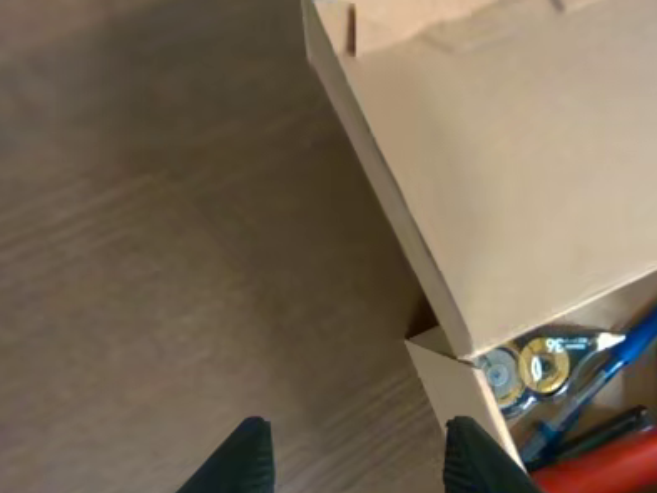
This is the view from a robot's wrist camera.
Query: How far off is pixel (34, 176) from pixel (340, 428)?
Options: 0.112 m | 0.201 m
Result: 0.201 m
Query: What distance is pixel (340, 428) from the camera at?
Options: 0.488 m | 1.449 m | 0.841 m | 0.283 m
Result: 0.283 m
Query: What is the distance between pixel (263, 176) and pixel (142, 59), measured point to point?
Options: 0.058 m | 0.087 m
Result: 0.087 m
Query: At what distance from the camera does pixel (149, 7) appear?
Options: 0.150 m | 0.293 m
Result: 0.293 m
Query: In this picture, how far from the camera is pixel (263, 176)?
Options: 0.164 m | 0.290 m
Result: 0.290 m
